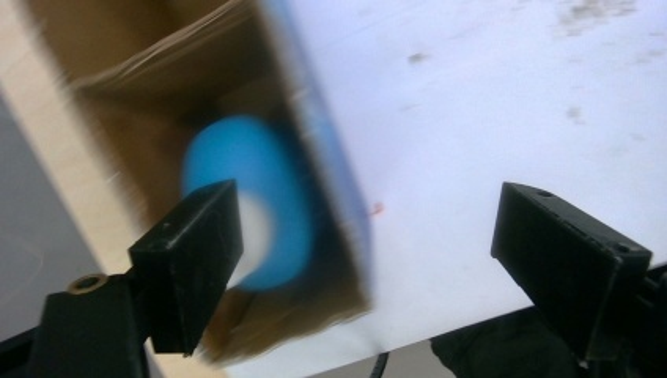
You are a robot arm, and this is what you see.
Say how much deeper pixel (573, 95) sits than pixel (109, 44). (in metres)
0.093 m more distance.
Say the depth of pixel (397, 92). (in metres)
Maybe 0.298 m.
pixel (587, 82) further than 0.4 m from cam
no
